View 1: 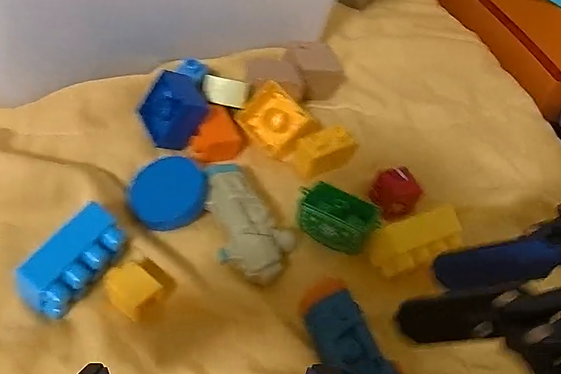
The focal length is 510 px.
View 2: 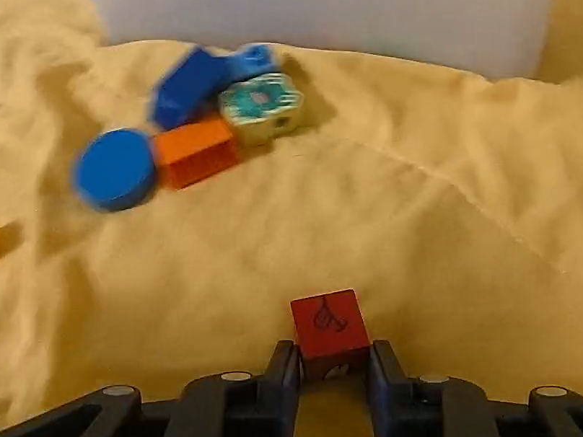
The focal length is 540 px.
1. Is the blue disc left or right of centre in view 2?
left
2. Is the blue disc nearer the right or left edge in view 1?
left
